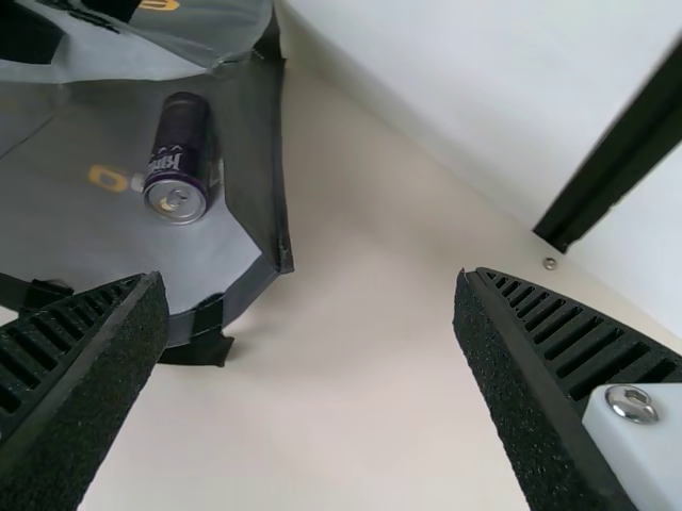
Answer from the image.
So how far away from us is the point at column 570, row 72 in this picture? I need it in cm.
It's roughly 29.6 centimetres from the lens.

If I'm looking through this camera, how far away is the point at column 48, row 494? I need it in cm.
I'd estimate 6.4 centimetres.

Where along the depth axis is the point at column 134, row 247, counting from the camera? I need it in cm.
It's 37.1 centimetres away.

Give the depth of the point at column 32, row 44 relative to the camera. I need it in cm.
I'd estimate 23.0 centimetres.

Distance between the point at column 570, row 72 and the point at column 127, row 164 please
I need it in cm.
42.4 centimetres or so.

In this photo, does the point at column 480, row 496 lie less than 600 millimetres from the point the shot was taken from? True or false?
true

